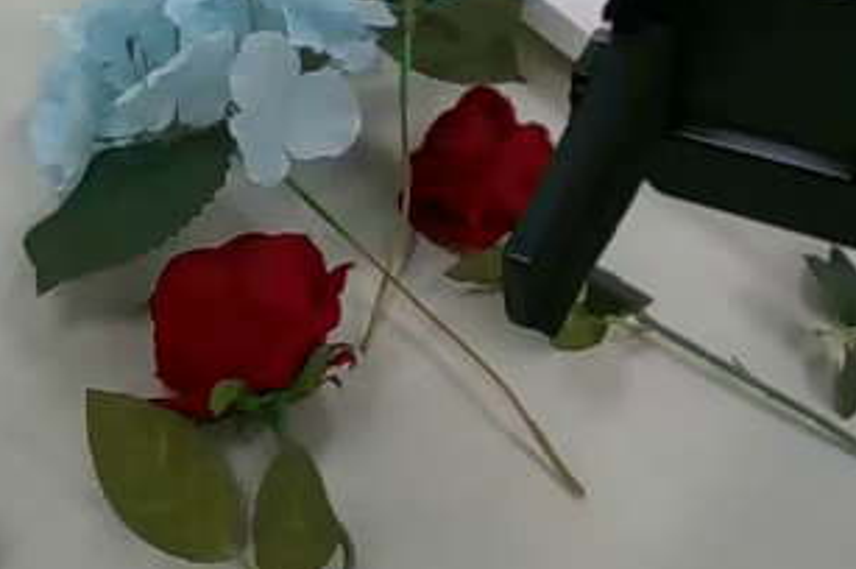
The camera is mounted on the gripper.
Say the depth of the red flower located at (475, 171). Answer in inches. 20.2 in.
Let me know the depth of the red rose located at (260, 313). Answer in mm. 396 mm.
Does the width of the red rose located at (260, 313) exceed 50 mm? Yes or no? Yes.
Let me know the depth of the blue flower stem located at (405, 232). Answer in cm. 53.7 cm.
